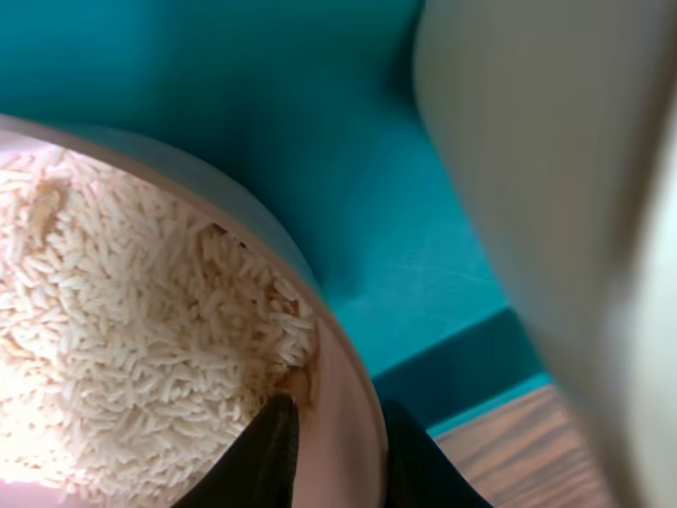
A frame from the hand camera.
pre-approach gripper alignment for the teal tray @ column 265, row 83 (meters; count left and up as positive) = (+0.01, +0.06)
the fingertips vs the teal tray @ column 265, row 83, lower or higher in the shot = lower
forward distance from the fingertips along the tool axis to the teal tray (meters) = 0.03
